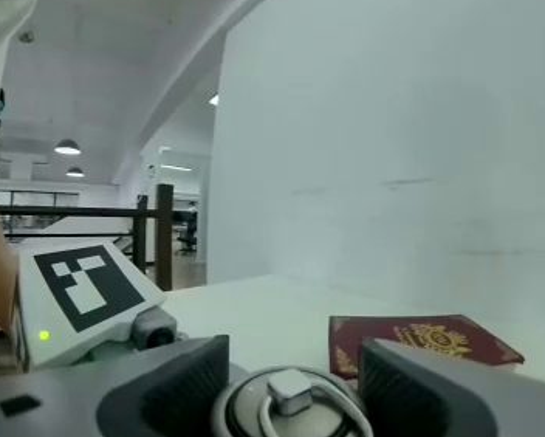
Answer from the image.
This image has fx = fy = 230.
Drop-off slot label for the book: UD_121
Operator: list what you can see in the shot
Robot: There's a book, a white surface, a white panel or wall, a black and white square marker, gripper fingers, a railing and ceiling lamps.
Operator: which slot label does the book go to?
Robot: The book goes to the slot labelled UD_121.
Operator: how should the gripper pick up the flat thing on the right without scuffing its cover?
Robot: Grip it gently by opposite edges and lift it straight up rather than dragging it across the surface.
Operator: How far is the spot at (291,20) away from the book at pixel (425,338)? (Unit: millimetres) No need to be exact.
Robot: 1174 mm.
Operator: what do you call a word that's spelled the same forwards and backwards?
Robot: It's called a palindrome.
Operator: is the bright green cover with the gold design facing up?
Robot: The cover with the gold design is facing up, but it's dark red, not green.
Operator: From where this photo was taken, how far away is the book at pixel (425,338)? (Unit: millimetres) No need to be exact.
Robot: 243 mm.
